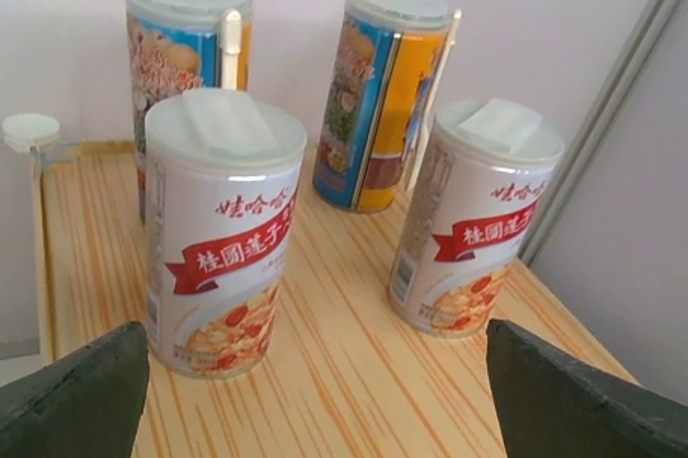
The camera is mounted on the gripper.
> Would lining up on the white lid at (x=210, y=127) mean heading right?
No.
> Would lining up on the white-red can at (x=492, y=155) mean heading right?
Yes.
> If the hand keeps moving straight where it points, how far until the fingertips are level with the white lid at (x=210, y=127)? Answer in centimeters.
11 centimeters.
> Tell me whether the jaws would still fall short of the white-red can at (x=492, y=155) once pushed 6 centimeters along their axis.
Yes.
